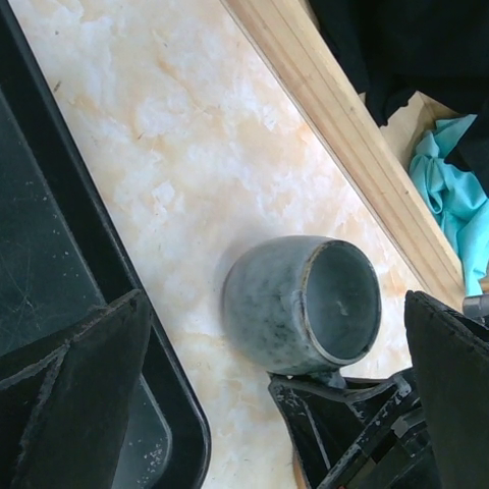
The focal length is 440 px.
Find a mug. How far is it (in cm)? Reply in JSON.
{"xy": [300, 306], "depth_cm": 26.0}
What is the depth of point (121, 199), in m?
0.278
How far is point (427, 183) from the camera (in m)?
0.506
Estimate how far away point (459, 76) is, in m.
0.379
